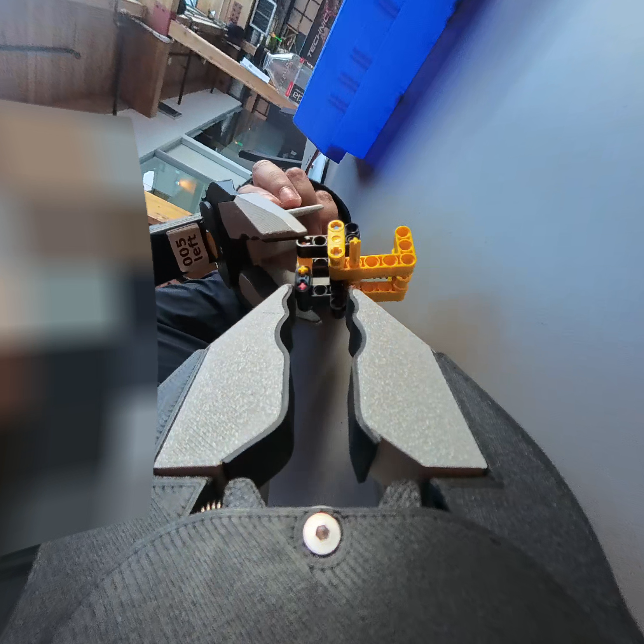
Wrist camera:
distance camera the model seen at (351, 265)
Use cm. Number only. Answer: 14.1
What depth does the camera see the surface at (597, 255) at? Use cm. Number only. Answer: 10.3
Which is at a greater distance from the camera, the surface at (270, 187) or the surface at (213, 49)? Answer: surface at (213, 49)
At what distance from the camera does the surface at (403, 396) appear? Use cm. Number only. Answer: 8.0
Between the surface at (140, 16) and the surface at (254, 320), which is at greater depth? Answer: surface at (140, 16)
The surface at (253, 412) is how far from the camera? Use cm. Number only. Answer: 7.5
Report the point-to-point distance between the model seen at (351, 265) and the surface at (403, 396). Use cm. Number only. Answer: 7.6
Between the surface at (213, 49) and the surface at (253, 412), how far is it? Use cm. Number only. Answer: 565.2
